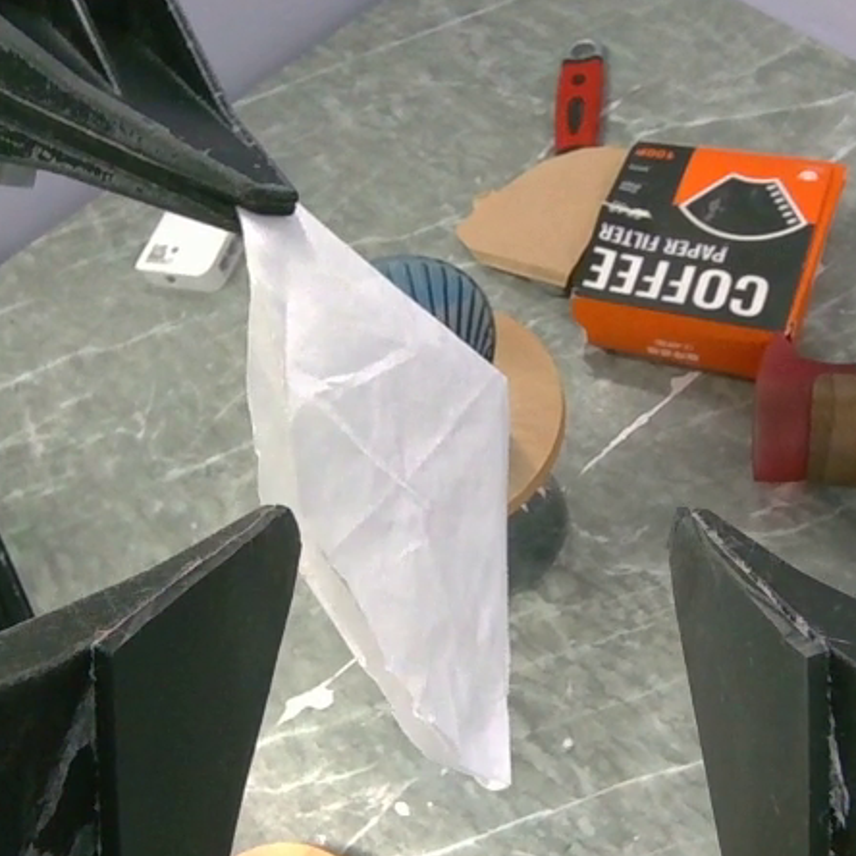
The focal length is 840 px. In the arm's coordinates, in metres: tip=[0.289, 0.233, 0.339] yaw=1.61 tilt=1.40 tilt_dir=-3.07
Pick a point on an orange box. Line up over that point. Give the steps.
Orange box: at (695, 270)
Going straight down, the gripper lands at: (639, 772)
Gap right in the image ≈ 0.058 m
Gap up in the image ≈ 0.272 m
Image right, in the arm's axes = (cos(yaw), sin(yaw)) = (cos(1.61), sin(1.61)) = (-0.039, 0.999)
Image up, in the arm's axes = (-sin(yaw), cos(yaw)) = (-0.999, -0.039)
Move = gap right × image right + gap up × image up = 0.058 × (-0.039, 0.999) + 0.272 × (-0.999, -0.039) = (-0.274, 0.047) m
Target = tip + move = (0.289, 0.233) + (-0.274, 0.047) = (0.015, 0.280) m
Distance to move = √((-0.274)² + 0.047²) = 0.278 m
Lined up before moving (within 0.02 m)? 0.278 ≥ 0.02, so no
